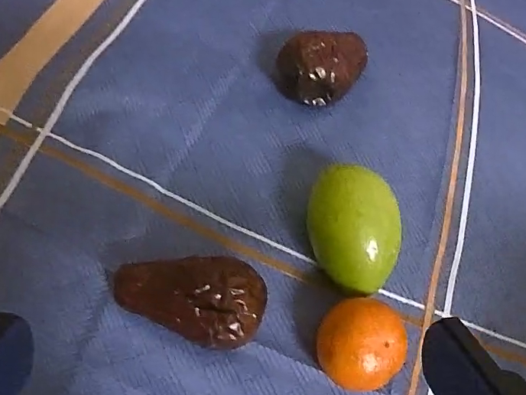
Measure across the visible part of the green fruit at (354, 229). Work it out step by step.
True span ~ 3.6 cm
Opposite edges: (307, 229), (400, 229)
Apparent span = 400 - 307 = 93 px
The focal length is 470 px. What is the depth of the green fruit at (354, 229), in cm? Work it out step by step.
Distance = focal length * true span / apparent span = 470 * 3.6 / 93 = 18.2 cm
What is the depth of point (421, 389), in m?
0.17
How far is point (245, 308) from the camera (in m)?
0.15
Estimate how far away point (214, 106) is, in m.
0.22
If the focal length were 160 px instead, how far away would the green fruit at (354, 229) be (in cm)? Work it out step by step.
Distance = focal length * true span / apparent span = 160 * 3.6 / 93 = 6.2 cm
